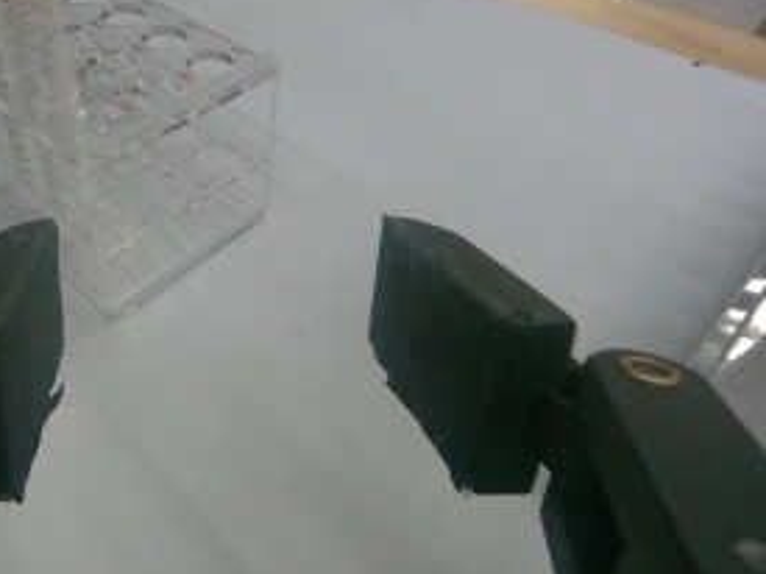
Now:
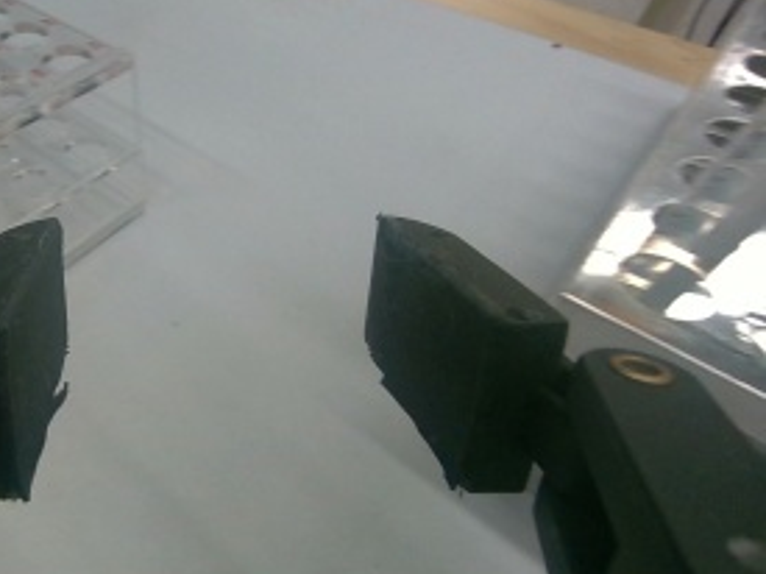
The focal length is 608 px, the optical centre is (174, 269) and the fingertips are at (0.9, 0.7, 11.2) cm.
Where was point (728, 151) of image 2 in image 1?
out of view
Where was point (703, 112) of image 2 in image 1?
out of view
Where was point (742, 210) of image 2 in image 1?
out of view
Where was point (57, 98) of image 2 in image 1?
[206, 104]
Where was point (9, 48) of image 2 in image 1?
[150, 50]
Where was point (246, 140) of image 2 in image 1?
[366, 151]
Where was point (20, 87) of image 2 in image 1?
[164, 90]
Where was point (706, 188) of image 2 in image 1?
out of view
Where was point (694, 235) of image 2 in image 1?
out of view
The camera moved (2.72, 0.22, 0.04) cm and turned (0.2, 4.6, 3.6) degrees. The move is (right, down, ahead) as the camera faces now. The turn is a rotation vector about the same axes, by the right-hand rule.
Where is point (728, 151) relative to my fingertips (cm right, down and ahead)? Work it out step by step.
Match in image 1: out of view, so can't triangulate
Estimated depth ≈ 16.2 cm
Right of the camera = (x - centre x) · depth / focal length = (728 - 174) · 16.2 / 608 = 14.8 cm
Down from the camera = (y - centre y) · depth / focal length = (151 - 269) · 16.2 / 608 = -3.1 cm
From the fingertips = (right, down, depth) - fingertips = (14.8, -3.1, 16.2) - (0.9, 0.7, 11.2) = (13.9, -3.8, 5.0) cm
Would closing now pinch that exact spot? no
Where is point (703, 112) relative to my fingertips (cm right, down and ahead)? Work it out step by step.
Match in image 1: out of view, so can't triangulate
Estimated depth ≈ 17.6 cm
Right of the camera ≈ 15.5 cm
Down from the camera ≈ -4.6 cm
From the fingertips = (right, down, depth) - fingertips = (15.5, -4.6, 17.6) - (0.9, 0.7, 11.2) = (14.6, -5.3, 6.4) cm
Would closing now pinch that exact spot? no
